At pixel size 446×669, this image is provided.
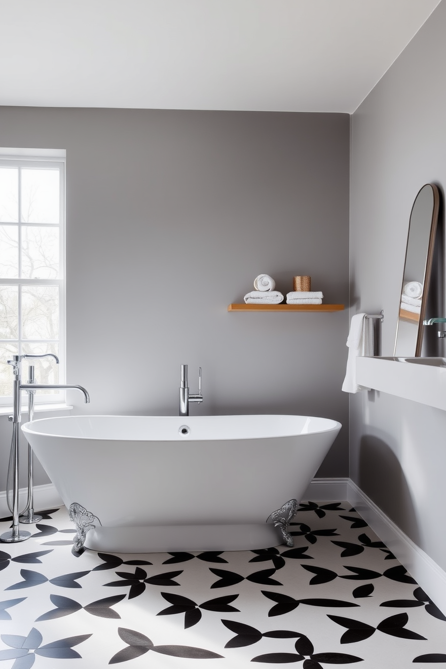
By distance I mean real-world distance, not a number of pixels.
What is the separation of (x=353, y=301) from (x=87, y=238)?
1912 millimetres

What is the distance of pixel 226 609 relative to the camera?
231 cm

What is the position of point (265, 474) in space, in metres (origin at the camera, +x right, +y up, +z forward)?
(0.22, -0.71, 2.75)

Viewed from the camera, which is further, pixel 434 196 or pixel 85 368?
pixel 85 368

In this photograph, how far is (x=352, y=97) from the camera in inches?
141

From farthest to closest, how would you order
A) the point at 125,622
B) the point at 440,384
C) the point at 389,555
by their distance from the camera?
the point at 389,555 → the point at 125,622 → the point at 440,384

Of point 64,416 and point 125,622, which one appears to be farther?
point 64,416

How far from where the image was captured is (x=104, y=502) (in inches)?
108

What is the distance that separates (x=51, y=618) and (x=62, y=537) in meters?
0.96

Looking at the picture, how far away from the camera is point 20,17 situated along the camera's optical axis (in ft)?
8.60

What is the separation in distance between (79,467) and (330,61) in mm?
2611

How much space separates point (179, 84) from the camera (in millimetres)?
3353

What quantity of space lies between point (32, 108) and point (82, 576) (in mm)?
2998

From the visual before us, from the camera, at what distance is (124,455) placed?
2642 millimetres

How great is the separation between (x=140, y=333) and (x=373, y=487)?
1.83 meters

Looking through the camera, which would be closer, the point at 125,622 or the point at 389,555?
the point at 125,622

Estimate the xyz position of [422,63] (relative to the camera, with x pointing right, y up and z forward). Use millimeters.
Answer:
(974, 1319, 2665)

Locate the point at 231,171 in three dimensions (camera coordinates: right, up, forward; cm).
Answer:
(6, 115, 382)

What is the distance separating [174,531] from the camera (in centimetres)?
291

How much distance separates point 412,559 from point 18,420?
2.38m

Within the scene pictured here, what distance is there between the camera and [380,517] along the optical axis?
3142 millimetres

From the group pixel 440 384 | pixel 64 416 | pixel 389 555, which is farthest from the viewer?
pixel 64 416

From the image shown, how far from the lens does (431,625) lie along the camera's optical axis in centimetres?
220
